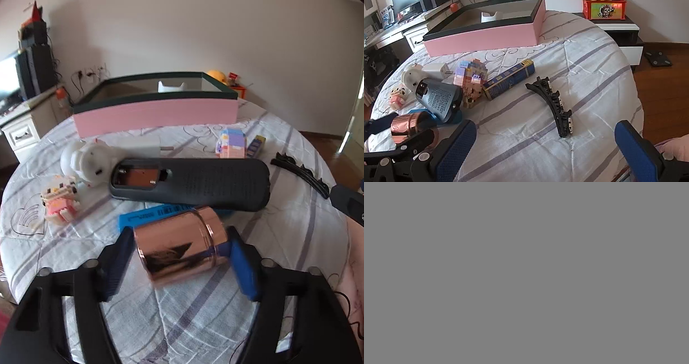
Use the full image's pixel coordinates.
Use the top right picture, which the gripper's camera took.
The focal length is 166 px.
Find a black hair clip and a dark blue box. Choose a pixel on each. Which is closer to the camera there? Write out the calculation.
Black hair clip: pixel (553, 103), depth ≈ 17.6 cm
Dark blue box: pixel (508, 83), depth ≈ 21.9 cm
Compare the depths: 17.6 < 21.9
Answer: black hair clip
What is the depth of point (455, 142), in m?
0.08
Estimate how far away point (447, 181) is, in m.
0.06
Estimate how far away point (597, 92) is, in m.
0.19
